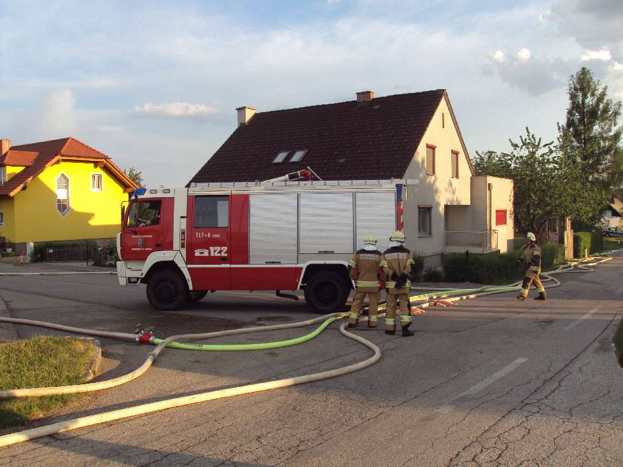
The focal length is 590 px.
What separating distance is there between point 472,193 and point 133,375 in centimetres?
2309

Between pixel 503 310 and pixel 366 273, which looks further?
pixel 503 310

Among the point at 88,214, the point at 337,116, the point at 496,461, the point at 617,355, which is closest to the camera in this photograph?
the point at 617,355

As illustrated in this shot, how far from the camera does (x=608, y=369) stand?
7105mm

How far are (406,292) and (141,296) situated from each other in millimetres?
8289

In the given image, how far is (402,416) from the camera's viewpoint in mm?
5402

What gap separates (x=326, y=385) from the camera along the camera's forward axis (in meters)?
6.48

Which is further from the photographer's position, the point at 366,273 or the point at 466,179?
the point at 466,179

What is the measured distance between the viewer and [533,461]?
4.34 m

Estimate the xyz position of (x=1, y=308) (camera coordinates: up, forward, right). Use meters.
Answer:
(-1.59, 12.62, -6.61)

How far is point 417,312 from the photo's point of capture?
1198cm

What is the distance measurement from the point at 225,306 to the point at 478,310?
551cm

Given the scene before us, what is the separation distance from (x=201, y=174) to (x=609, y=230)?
197 ft

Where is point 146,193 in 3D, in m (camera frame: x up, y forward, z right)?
(0.85, 12.42, -3.47)

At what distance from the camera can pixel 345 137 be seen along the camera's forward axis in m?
25.1

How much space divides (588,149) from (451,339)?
30.3m

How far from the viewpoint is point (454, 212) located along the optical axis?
27.4m

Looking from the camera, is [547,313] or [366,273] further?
[547,313]

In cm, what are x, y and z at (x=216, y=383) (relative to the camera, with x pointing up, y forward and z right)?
(-167, 658, -105)

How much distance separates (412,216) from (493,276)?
4.16 metres

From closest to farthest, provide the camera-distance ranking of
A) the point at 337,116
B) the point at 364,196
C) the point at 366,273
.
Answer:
the point at 366,273
the point at 364,196
the point at 337,116

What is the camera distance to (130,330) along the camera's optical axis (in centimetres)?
993

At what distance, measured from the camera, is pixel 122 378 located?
6.39 m
